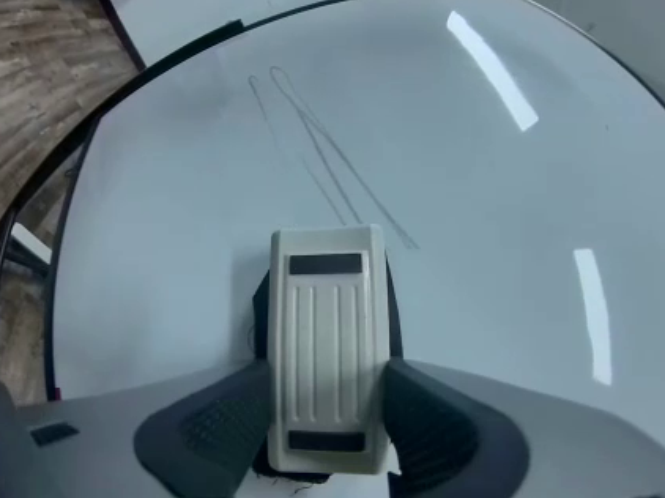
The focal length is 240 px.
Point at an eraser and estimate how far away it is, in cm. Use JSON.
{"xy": [323, 349], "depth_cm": 9.3}
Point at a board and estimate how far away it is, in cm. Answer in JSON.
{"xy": [525, 257], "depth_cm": 11.5}
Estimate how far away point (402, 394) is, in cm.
7.5
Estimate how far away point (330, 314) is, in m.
0.096
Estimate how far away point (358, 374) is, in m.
0.089
